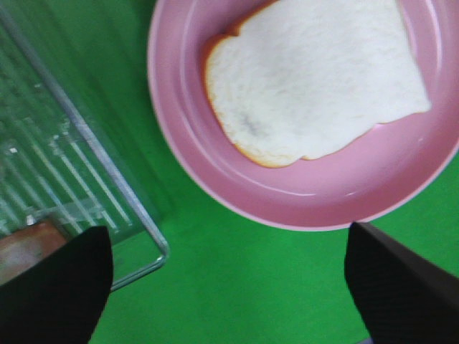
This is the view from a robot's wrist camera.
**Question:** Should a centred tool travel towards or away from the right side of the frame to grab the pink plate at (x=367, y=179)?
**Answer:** towards

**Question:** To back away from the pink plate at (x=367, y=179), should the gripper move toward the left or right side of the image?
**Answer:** left

